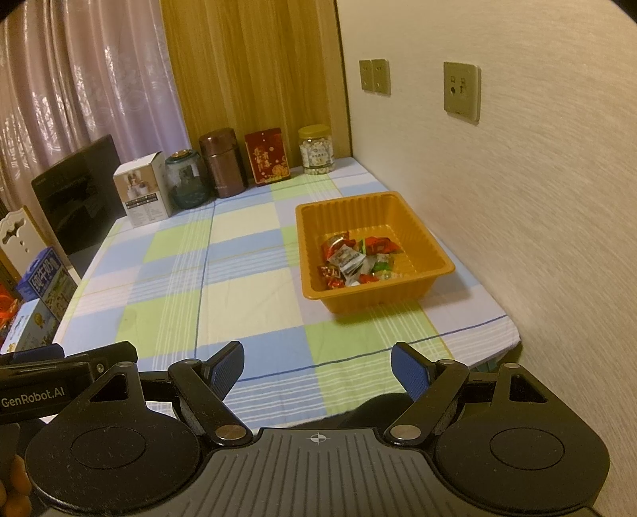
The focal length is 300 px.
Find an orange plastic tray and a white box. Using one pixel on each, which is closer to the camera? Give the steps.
Orange plastic tray: pixel (383, 214), depth ~ 59.7 cm
White box: pixel (140, 180), depth ~ 70.5 cm
Compare the depths: 59.7 < 70.5
Closer to the camera: orange plastic tray
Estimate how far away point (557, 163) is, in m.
0.23
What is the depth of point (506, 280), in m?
0.38
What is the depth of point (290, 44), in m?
0.68
